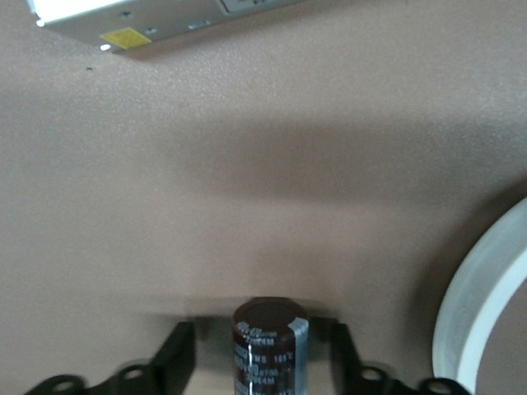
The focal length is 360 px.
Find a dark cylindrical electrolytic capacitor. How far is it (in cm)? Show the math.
Location: (267, 365)
Edges: (235, 365), (306, 365)
Apparent size = 306 - 235 = 71 px
Real size: about 2.7 cm
Depth = focal length * real size / apparent size = 360 * 2.7 / 71 = 13.7 cm
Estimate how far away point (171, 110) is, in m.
0.13
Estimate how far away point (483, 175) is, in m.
0.14
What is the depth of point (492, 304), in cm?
12.4
